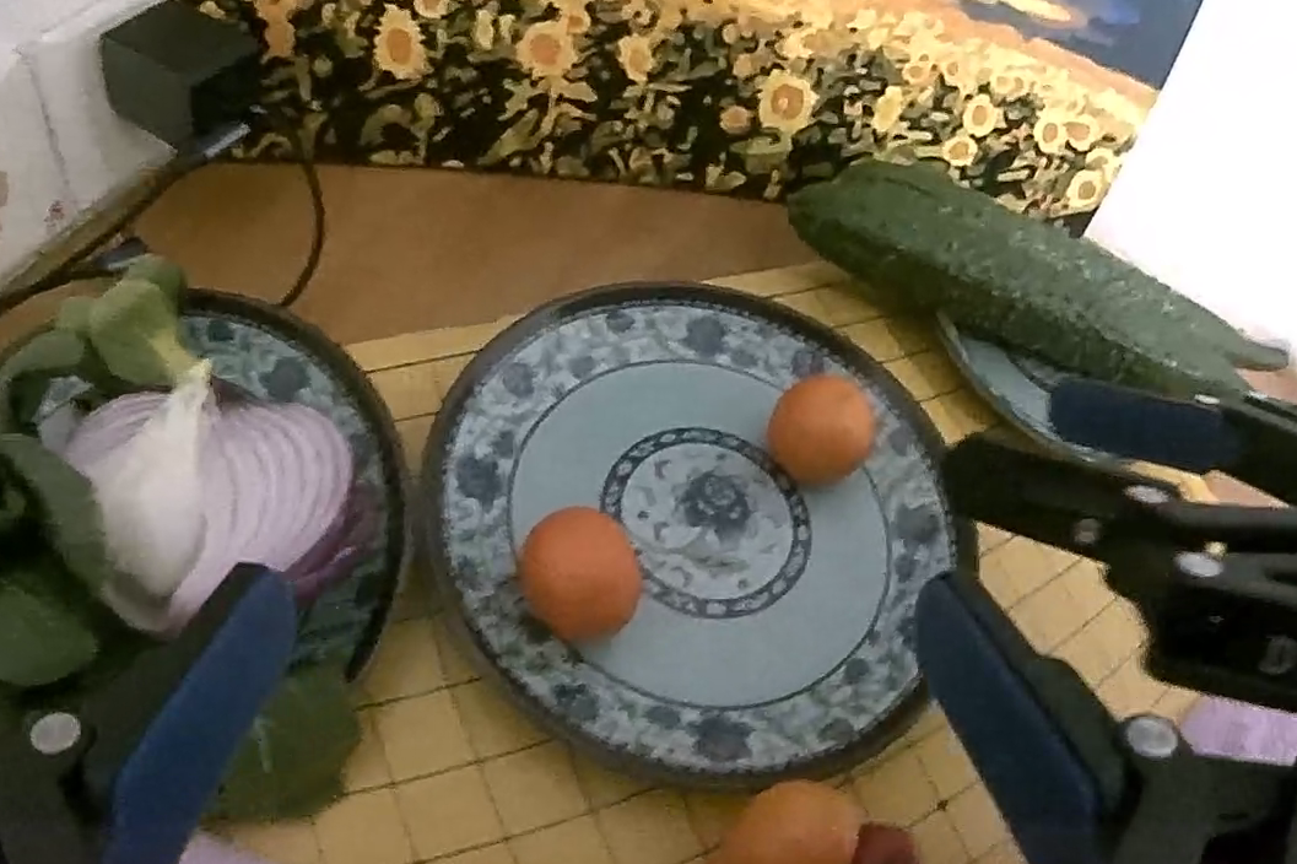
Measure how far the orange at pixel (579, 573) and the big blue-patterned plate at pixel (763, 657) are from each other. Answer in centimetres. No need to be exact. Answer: 7 centimetres
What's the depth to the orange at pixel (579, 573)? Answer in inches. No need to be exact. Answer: 7 inches
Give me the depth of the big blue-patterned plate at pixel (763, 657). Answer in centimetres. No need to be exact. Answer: 20 centimetres
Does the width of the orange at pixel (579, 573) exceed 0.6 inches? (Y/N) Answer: Y
